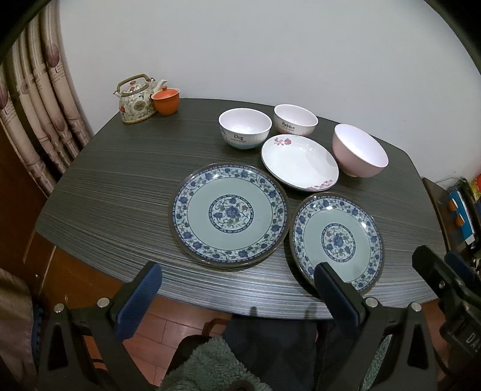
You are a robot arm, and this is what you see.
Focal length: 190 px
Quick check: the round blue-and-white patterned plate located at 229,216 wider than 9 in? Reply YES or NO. NO
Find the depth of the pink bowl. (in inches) 13 in
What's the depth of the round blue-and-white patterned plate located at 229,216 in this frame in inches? 12 in
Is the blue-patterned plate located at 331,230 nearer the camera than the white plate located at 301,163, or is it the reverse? the blue-patterned plate
